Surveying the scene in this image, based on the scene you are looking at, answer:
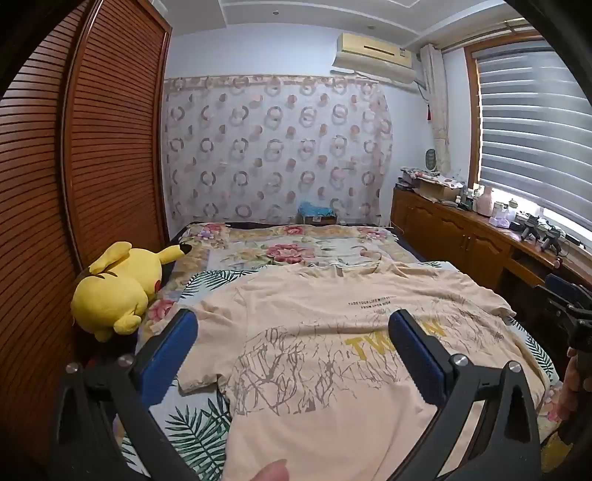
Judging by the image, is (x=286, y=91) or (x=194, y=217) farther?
(x=194, y=217)

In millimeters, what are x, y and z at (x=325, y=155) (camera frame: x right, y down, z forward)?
(303, -866, 2065)

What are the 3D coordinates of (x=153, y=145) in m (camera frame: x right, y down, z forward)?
(-0.773, -0.552, 0.998)

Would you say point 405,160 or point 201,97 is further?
point 405,160

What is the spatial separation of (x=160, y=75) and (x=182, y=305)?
129.1 centimetres

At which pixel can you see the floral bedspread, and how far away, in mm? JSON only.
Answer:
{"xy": [289, 244], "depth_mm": 1352}

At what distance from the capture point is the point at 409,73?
63.20 inches

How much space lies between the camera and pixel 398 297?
1.338ft

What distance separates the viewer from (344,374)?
0.256m

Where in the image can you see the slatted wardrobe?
(93, 148)

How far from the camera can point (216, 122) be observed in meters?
1.805

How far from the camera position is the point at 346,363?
0.273 metres

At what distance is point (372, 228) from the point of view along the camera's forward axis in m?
1.646

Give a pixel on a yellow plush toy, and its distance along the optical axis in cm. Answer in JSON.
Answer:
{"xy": [115, 289], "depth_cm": 48.0}

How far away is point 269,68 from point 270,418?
7.811 feet

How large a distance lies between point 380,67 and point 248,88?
1.318m

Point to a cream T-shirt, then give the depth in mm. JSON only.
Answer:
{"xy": [326, 355], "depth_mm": 285}

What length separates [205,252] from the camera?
1.153 meters

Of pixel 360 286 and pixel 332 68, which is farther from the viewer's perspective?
pixel 332 68

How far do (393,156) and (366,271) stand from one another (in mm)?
2112

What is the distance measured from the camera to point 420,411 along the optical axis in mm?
183
